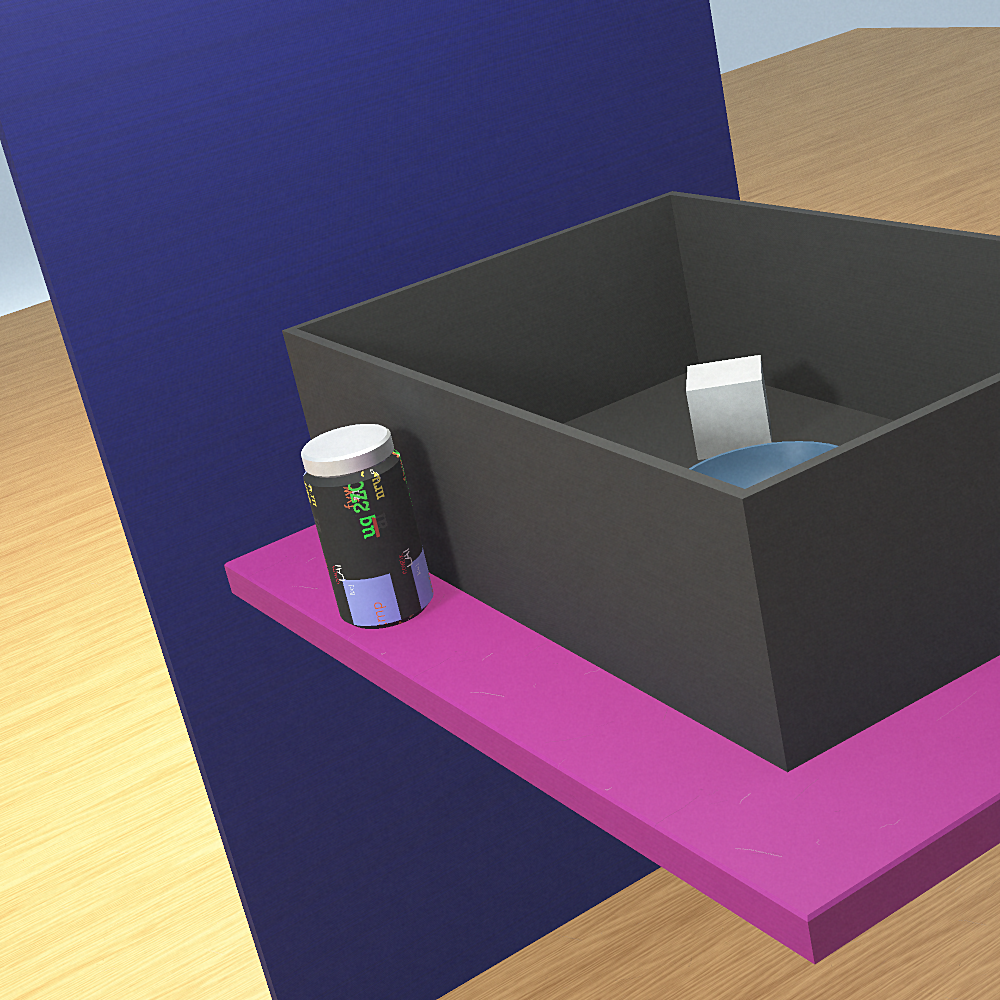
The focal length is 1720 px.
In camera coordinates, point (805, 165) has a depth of 514 cm.
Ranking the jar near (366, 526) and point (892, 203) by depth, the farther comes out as point (892, 203).
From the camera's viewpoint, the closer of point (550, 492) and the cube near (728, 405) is point (550, 492).
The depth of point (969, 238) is 125 cm.
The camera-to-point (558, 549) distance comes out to 112 cm.
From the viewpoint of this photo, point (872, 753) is 97 cm away.
